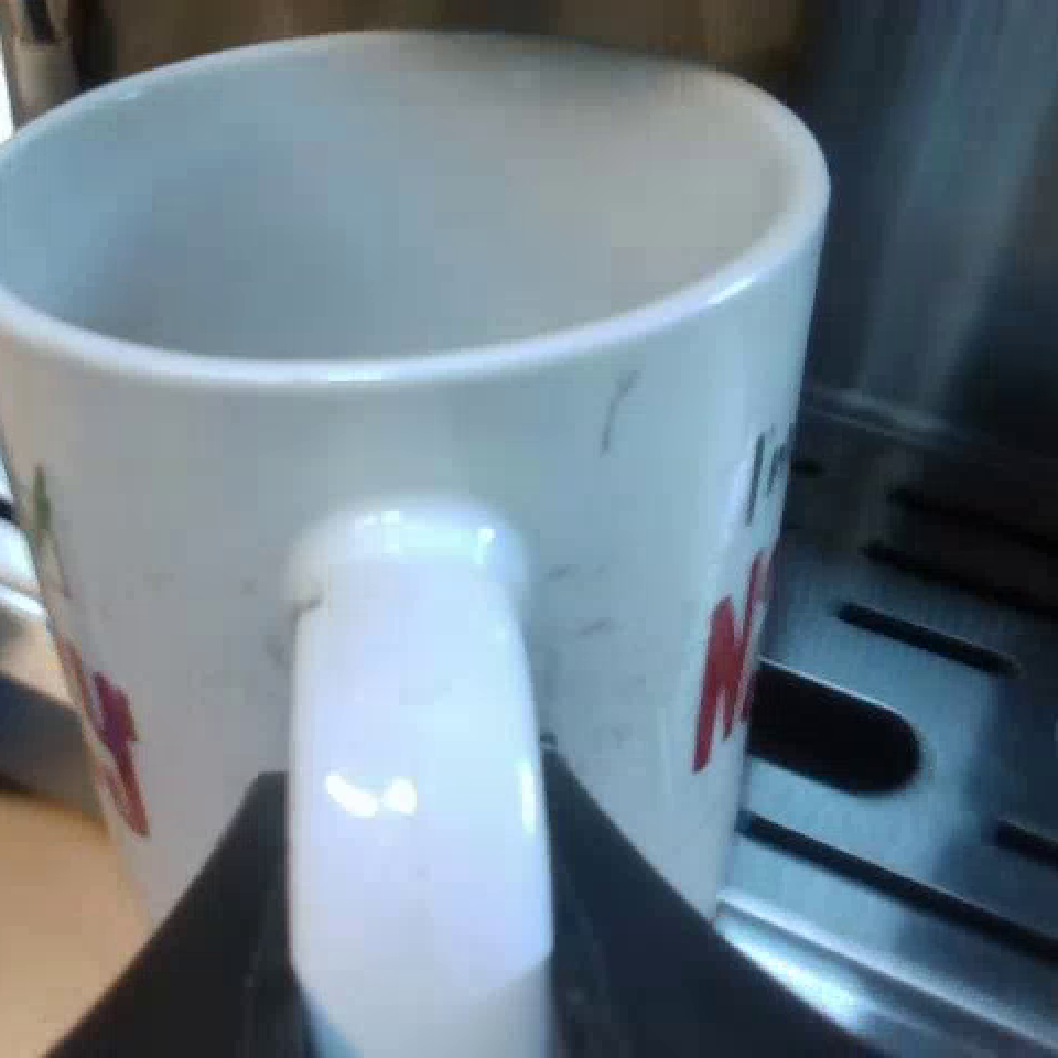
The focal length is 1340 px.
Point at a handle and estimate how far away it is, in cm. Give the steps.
Pixel: (419, 847)
Opposite edges: (289, 779), (541, 779)
Size in pixels = 541 - 289 = 252 px
Real size ≈ 1.7 cm
Distance from the camera = focal length × real size / size in pixels = 1340 × 1.7 / 252 = 9.0 cm
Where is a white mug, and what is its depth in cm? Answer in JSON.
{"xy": [463, 413], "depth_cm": 10.3}
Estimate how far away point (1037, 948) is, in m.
0.196
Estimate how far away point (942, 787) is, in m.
0.211
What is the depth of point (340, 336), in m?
0.177
